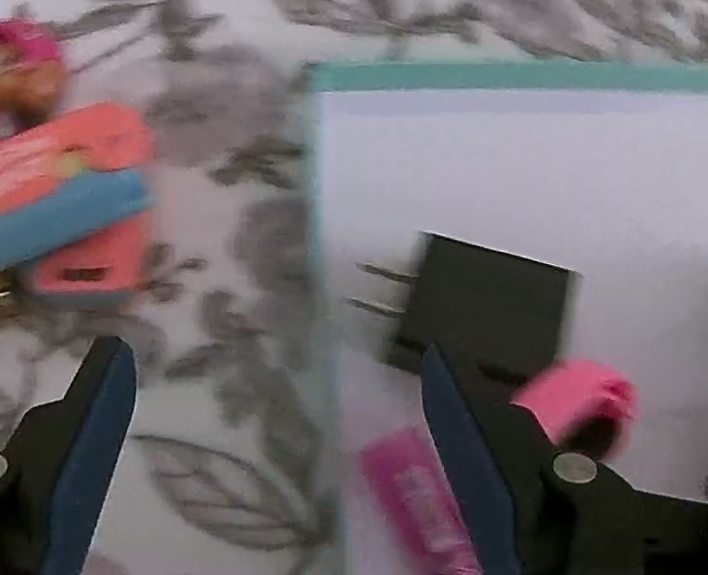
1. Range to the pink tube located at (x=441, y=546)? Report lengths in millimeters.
That's 168 mm.
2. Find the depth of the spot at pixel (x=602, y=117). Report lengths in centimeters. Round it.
Roughly 24 cm from the viewpoint.
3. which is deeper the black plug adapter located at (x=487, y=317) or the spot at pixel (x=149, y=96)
That would be the spot at pixel (x=149, y=96).
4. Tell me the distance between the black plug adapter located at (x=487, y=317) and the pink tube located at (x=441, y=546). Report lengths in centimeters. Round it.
Estimated: 7 cm.
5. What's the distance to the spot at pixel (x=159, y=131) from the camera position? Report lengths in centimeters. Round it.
Close to 22 cm.
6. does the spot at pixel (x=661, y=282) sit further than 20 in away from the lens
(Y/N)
N
